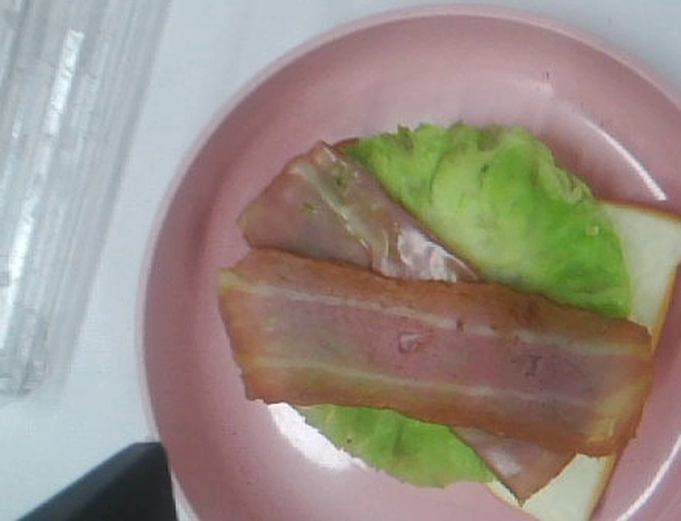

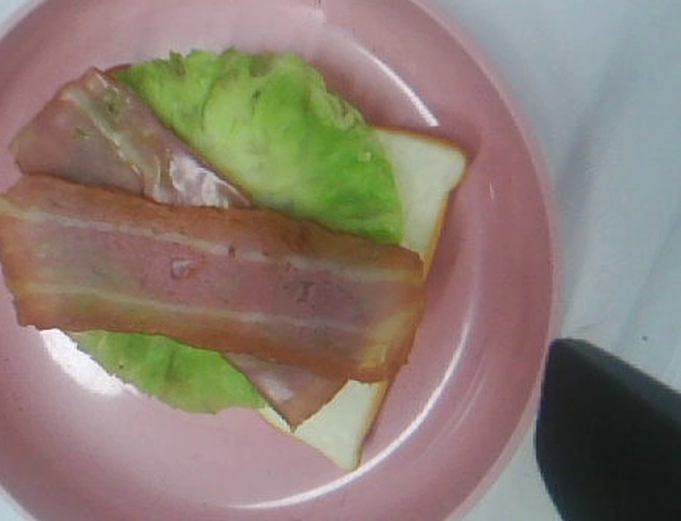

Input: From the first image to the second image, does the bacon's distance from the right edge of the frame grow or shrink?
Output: Grow
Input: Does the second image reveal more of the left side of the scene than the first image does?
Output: No
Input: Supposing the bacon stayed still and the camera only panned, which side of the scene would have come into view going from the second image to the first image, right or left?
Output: Left
